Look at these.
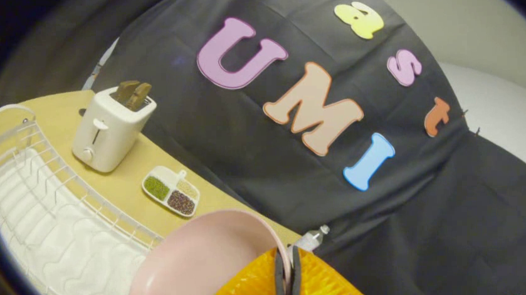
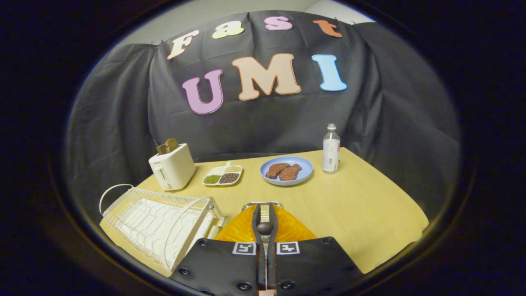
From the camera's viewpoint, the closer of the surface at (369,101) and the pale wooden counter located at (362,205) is the pale wooden counter located at (362,205).
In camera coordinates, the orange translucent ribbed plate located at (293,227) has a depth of 3.7in.
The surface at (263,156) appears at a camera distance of 34.1in.
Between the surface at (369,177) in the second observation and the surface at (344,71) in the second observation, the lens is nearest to the surface at (369,177) in the second observation.
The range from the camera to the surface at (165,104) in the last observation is 29.5in.
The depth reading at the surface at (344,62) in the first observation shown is 31.7in.
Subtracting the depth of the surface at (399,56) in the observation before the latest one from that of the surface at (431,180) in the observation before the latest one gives 5.5in.
